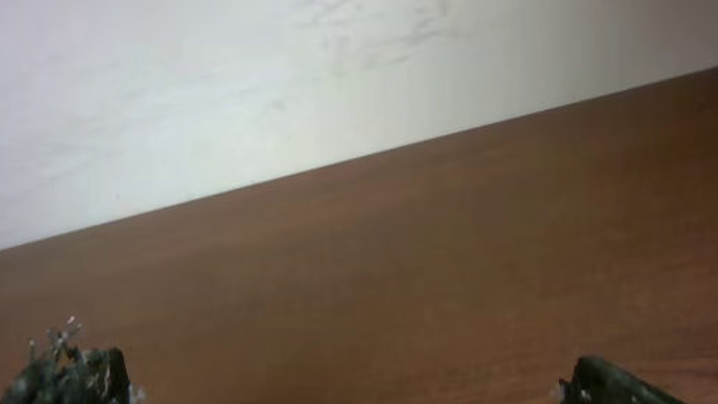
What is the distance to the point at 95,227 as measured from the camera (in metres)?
0.654

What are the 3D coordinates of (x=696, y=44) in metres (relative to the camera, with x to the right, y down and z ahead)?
(0.429, -0.200, 0.584)

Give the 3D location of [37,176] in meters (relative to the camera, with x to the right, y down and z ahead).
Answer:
(-0.446, -0.035, 0.621)

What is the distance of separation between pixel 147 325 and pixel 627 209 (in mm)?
441

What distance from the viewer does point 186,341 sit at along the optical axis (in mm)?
385

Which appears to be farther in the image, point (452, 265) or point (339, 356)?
point (452, 265)

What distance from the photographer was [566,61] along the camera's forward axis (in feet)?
1.923

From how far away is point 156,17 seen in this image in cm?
53.4

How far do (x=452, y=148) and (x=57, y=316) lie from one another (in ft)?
1.597

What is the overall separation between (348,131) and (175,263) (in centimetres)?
27.4

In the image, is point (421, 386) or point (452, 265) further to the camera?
point (452, 265)

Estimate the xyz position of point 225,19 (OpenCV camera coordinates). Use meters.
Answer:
(-0.158, -0.217, 0.539)

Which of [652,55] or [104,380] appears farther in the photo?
[652,55]

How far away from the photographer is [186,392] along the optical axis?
335mm

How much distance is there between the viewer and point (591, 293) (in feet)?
1.050

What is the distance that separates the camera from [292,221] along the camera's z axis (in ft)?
1.711

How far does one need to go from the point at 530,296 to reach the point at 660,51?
447 mm

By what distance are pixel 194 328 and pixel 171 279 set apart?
102 millimetres

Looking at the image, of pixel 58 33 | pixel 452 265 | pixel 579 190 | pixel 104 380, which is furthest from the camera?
pixel 58 33

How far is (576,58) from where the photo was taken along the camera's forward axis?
0.585 metres

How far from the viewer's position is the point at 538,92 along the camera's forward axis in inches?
23.76

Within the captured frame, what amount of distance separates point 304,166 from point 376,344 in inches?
13.87

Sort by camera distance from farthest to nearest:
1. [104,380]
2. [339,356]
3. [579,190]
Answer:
1. [579,190]
2. [339,356]
3. [104,380]
